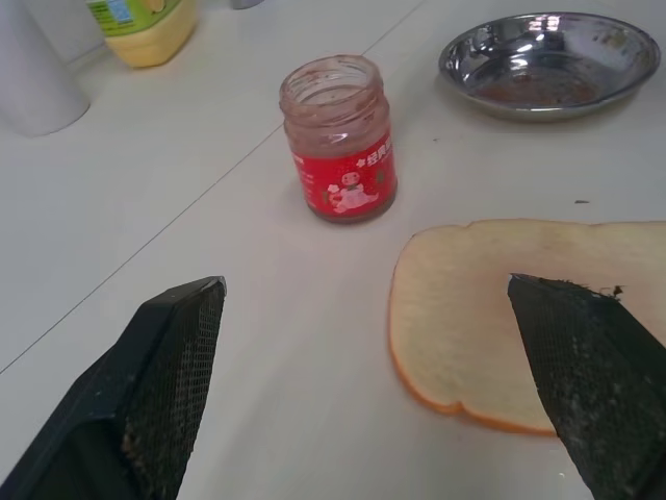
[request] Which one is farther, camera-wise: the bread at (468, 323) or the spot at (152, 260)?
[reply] the spot at (152, 260)
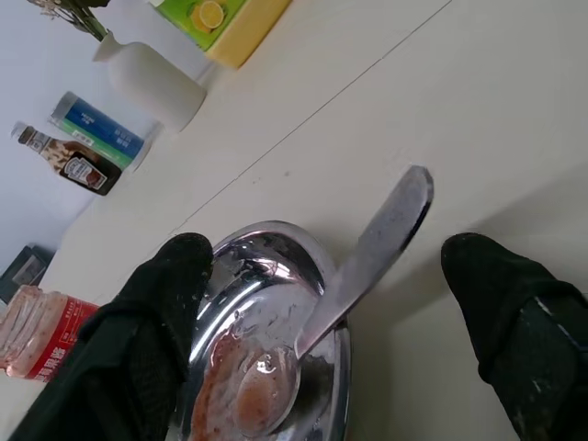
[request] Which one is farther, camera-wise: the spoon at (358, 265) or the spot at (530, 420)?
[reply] the spoon at (358, 265)
